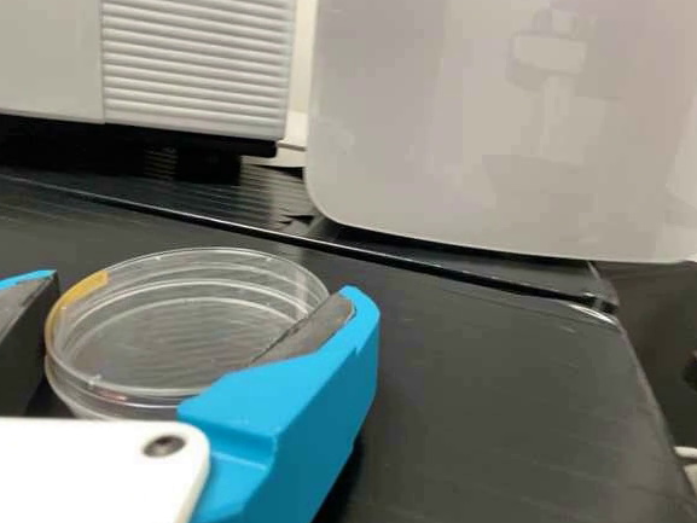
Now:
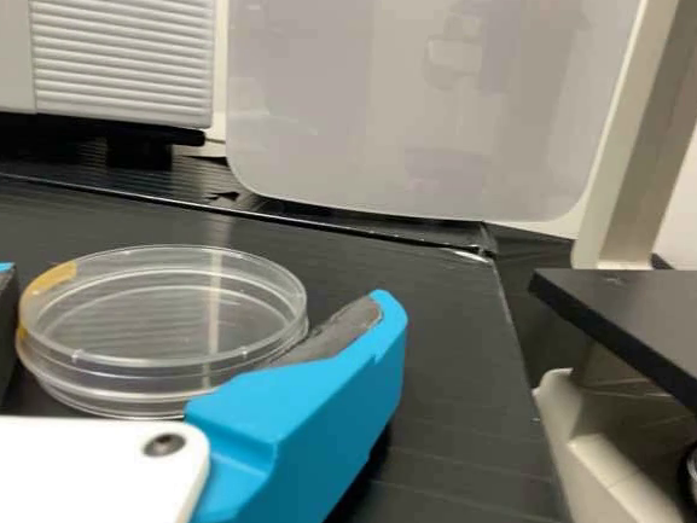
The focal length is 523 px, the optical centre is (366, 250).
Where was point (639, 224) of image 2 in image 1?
out of view
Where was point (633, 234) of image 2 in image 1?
out of view
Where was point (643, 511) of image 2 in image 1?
out of view
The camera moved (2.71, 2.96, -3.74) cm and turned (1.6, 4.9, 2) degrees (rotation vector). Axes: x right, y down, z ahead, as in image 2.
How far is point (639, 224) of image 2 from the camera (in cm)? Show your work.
Match in image 1: out of view, so can't triangulate
Depth by eye ≈ 32.8 cm
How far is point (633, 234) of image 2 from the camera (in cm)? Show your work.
Match in image 1: out of view, so can't triangulate
Depth by eye ≈ 33.0 cm
